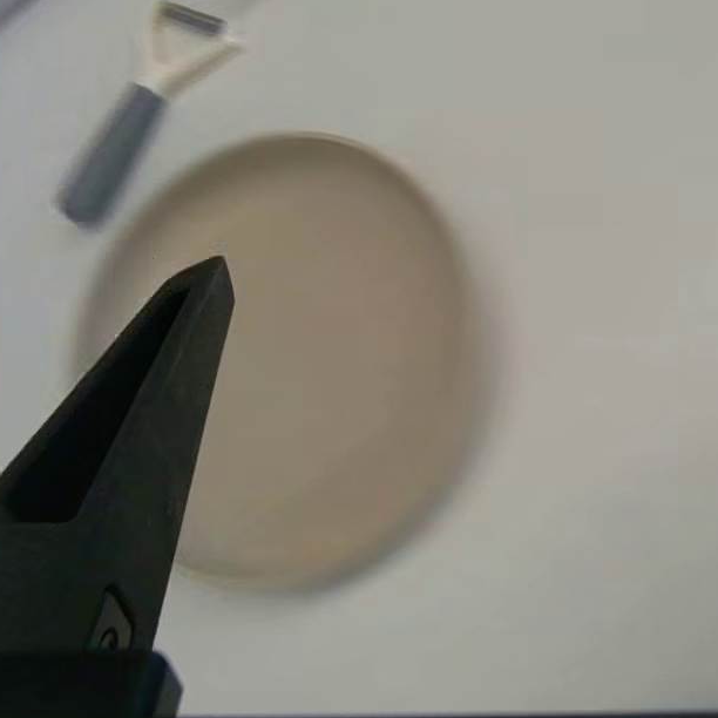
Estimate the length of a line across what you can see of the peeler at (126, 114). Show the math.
Actual span: about 13.8 cm
Edge pixels: (57, 203), (206, 14)
Span in pixels = sqrt((206 - 57)^2 + (203 - 14)^2) = 241 px
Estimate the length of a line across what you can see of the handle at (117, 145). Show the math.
Actual span: about 8.6 cm
Edge pixels: (73, 221), (151, 90)
Span in pixels = sqrt((151 - 73)^2 + (221 - 90)^2) = 152 px
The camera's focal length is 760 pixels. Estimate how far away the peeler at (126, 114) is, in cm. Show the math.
Distance from the camera = focal length * actual span / span in pixels = 760 * 13.8 / 241 = 43.5 cm
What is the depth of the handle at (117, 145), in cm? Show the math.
Distance from the camera = focal length * actual span / span in pixels = 760 * 8.6 / 152 = 43.0 cm
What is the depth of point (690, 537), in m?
0.303
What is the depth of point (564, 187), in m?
0.354
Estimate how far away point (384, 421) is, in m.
0.348
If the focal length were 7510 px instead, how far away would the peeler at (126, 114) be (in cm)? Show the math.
Distance from the camera = focal length * actual span / span in pixels = 7510 * 13.8 / 241 = 430.0 cm
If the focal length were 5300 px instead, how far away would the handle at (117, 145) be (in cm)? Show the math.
Distance from the camera = focal length * actual span / span in pixels = 5300 * 8.6 / 152 = 299.9 cm
